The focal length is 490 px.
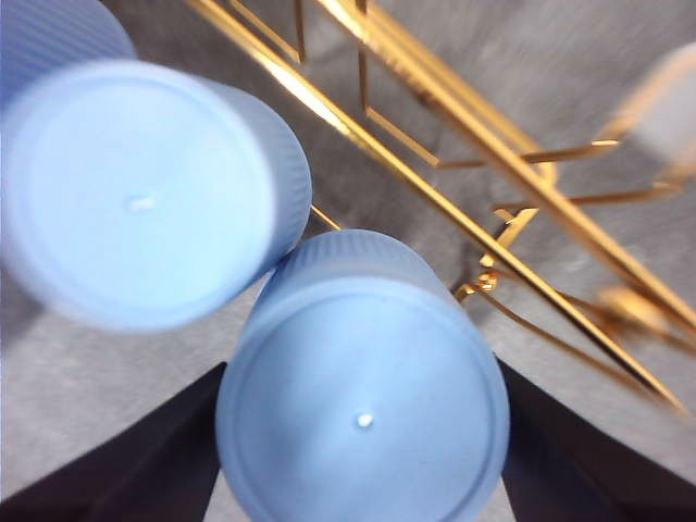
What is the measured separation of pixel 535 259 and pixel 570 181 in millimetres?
42

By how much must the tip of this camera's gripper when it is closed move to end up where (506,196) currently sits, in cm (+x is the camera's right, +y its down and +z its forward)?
(7.3, -6.1, 12.1)

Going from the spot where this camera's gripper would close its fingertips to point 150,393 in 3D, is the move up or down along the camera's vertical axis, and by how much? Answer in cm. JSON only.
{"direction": "down", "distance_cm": 4.1}

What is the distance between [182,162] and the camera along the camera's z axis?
100 mm

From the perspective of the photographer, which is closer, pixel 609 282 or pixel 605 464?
pixel 605 464

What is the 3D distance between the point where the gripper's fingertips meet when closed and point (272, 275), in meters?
0.036

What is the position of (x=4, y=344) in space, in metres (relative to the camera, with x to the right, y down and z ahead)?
(-0.184, 0.044, 0.257)

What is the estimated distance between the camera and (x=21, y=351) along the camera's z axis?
0.257 m

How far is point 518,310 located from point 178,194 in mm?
197

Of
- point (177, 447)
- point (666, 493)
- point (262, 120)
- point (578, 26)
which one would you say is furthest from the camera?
point (578, 26)

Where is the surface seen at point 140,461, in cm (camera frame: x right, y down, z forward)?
(-3.4, 3.2, 7.8)

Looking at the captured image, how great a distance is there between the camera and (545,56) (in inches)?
9.26

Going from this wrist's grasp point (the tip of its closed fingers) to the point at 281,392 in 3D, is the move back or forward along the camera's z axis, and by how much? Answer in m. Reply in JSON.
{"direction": "back", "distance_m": 0.029}

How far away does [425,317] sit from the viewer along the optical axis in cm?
9.3

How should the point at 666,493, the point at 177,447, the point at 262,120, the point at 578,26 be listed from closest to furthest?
the point at 666,493
the point at 177,447
the point at 262,120
the point at 578,26

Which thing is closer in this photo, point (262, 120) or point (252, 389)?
point (252, 389)

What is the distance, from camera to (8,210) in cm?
10.0

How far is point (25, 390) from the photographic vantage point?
260mm

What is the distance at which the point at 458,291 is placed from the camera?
0.249 metres

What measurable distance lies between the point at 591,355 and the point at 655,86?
136 millimetres

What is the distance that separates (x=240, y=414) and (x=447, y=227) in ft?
0.567

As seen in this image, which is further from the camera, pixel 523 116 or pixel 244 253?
pixel 523 116

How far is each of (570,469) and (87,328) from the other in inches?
9.75

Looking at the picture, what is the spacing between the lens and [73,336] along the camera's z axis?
0.256 meters

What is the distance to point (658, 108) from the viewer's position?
23.8cm

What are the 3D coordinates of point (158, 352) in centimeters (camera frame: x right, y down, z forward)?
(-10.3, 4.9, 25.7)
